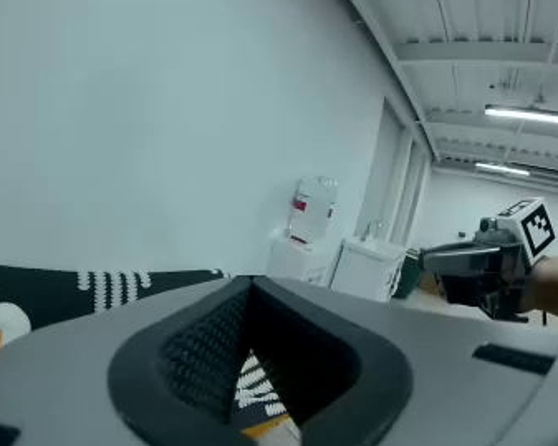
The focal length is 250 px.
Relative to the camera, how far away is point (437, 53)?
192.4 centimetres

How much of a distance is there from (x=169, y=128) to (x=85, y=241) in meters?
0.571

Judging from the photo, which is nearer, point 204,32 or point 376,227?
point 204,32

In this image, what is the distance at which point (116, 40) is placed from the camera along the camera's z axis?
62.7 cm

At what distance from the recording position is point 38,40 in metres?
0.441

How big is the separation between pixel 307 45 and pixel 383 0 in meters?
1.036

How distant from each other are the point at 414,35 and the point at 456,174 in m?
4.154

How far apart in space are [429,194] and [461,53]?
13.183 ft

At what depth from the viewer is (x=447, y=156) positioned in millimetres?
5097

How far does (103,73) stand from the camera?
25.49 inches

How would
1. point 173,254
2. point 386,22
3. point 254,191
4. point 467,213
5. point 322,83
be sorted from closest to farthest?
point 173,254 < point 254,191 < point 322,83 < point 386,22 < point 467,213

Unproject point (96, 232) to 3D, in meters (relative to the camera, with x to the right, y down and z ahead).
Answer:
(-0.697, 0.074, 0.842)

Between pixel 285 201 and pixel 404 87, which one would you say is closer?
pixel 285 201

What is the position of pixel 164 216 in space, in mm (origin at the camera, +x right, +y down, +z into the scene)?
(-499, -13, 1042)

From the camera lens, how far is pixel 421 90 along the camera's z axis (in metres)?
2.922

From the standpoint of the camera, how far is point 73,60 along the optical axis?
1.819 feet

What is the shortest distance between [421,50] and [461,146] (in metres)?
3.376

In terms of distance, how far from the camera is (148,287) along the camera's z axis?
1016mm

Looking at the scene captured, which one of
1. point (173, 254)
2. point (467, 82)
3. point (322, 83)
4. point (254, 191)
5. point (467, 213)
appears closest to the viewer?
point (173, 254)

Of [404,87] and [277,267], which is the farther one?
[404,87]

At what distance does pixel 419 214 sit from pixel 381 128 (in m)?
3.286

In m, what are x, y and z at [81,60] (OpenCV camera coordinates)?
(-0.681, -0.524, 0.575)

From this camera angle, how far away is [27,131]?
1.768ft
